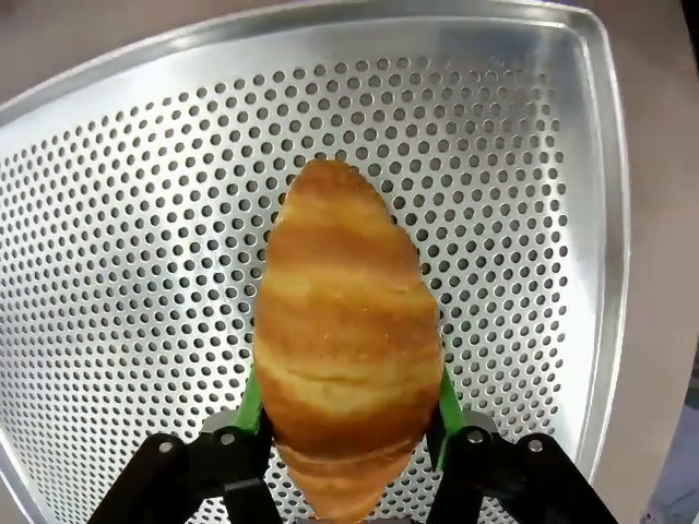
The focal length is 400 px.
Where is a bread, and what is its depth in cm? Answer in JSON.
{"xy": [347, 349], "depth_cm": 10.4}
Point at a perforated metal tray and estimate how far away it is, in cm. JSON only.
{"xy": [149, 164], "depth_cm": 14.9}
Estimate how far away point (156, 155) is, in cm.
14.8
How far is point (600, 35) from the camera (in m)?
0.13
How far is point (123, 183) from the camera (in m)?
0.15
